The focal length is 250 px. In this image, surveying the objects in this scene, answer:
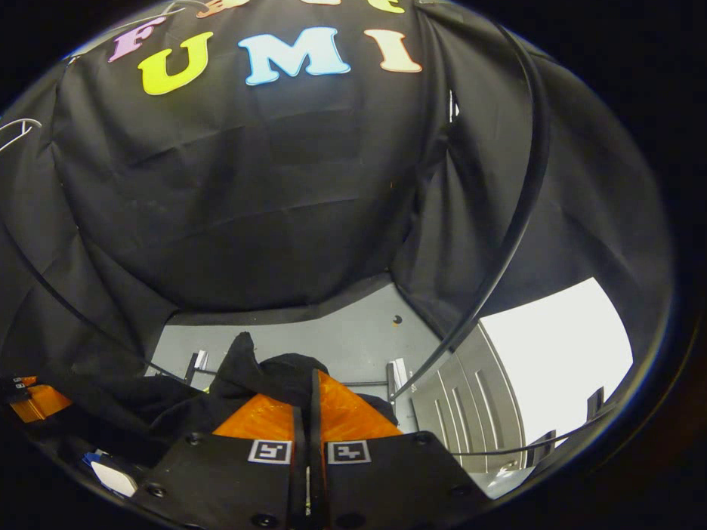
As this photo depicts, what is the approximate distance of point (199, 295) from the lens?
2.975ft

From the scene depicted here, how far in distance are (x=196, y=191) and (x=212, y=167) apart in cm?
10.9

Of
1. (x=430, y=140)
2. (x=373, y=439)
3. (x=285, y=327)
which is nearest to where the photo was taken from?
(x=373, y=439)

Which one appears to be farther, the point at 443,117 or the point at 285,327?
the point at 285,327

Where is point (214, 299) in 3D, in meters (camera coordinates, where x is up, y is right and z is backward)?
(-0.176, -0.617, -0.948)

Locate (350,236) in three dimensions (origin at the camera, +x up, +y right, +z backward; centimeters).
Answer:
(13.0, -0.9, -97.8)

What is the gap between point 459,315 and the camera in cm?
92.6

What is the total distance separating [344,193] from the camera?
33.66 inches

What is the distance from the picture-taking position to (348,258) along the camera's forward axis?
3.427ft

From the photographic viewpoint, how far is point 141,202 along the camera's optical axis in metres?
0.583

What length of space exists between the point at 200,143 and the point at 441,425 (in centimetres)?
114.2

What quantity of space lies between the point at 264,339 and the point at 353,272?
52.6 cm

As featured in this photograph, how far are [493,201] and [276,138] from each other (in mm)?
757

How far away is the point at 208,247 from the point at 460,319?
863 mm

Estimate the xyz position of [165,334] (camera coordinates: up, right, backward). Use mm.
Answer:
(-400, -916, -888)

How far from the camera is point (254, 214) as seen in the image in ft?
2.576

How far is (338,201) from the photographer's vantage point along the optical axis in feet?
2.843

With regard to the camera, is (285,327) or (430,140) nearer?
(430,140)

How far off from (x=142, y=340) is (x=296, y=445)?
3.957 feet

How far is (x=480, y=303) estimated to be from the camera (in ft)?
0.923

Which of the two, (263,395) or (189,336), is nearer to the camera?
(263,395)

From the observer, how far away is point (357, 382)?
0.780m

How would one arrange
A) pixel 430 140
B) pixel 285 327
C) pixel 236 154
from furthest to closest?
pixel 285 327 > pixel 430 140 > pixel 236 154
